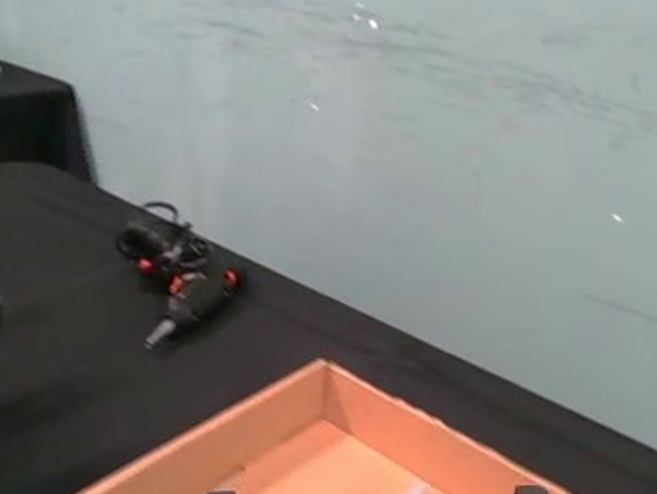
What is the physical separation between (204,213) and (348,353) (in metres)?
0.685

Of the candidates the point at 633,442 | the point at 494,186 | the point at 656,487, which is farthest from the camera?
the point at 494,186

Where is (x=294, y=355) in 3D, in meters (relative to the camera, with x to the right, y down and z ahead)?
(-0.024, 0.077, 0.481)

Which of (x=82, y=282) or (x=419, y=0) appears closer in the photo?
(x=82, y=282)

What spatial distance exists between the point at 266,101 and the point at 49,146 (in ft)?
1.711

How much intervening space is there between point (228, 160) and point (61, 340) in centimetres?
60.2

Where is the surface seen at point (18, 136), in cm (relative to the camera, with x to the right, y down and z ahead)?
(-54.2, -19.3, 119.6)

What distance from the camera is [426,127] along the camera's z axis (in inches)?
30.82

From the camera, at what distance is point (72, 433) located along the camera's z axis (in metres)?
0.390

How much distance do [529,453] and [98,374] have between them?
275 millimetres

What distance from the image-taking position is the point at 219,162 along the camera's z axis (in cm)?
105.7

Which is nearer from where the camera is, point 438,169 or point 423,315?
point 438,169

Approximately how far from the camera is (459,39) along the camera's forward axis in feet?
2.387

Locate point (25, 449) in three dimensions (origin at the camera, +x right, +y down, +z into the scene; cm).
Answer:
(-16.9, 11.3, 37.4)

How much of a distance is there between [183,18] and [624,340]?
75.0 centimetres

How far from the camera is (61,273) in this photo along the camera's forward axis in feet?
1.844

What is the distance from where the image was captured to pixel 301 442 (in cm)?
39.4

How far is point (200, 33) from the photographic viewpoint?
100.6cm

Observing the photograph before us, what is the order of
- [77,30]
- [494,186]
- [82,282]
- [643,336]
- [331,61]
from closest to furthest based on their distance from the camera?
[82,282], [643,336], [494,186], [331,61], [77,30]

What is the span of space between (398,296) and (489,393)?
430mm

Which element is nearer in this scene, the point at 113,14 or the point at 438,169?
the point at 438,169

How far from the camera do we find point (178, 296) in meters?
0.498

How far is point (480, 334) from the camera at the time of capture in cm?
80.9
